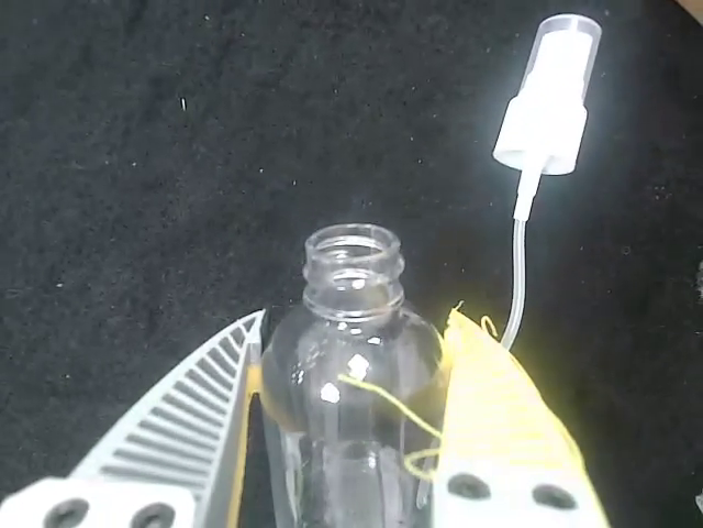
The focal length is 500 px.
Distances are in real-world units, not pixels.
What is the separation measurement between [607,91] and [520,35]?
0.033 m

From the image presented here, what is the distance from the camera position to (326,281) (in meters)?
0.111

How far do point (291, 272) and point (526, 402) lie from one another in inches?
3.50

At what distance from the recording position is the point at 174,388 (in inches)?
3.90

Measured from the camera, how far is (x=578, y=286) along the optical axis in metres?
0.161

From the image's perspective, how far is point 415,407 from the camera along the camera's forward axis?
4.18 inches

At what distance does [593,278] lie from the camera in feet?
0.528

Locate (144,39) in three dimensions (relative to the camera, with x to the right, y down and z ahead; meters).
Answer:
(-0.064, -0.071, 0.165)

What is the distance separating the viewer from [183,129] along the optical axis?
16.5cm

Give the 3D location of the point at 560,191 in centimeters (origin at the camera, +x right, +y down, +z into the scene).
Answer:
(7.1, -2.0, 16.0)

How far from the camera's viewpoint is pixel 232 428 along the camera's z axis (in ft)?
0.308

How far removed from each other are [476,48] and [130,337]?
0.485ft

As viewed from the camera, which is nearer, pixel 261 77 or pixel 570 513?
pixel 570 513

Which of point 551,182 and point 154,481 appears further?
point 551,182

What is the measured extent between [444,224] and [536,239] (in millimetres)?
30

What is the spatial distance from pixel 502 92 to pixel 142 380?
152 millimetres

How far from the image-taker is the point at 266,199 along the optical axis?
16.5 centimetres

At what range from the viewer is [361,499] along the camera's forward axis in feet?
0.354

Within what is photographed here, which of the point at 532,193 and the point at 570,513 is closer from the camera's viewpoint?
the point at 570,513

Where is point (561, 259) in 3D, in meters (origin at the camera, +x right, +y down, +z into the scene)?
(0.072, 0.001, 0.161)

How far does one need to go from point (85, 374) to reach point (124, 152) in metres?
0.076
